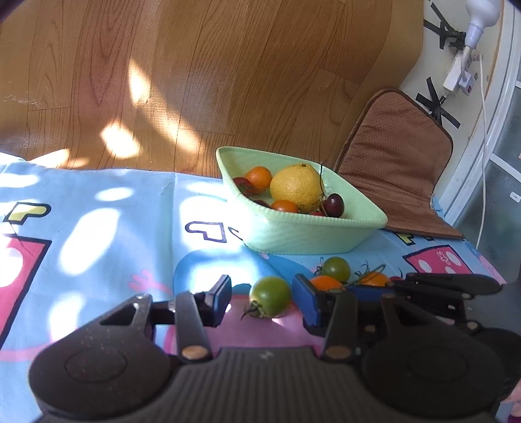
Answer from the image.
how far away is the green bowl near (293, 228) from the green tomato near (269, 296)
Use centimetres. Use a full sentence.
From the green tomato to the green bowl it is 6.6 centimeters.
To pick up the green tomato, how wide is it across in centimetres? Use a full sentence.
To fit around the green tomato, the fingers should spread 2.7 centimeters.
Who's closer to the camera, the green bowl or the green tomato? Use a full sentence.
Measured from the camera, the closer of the green bowl and the green tomato is the green tomato.
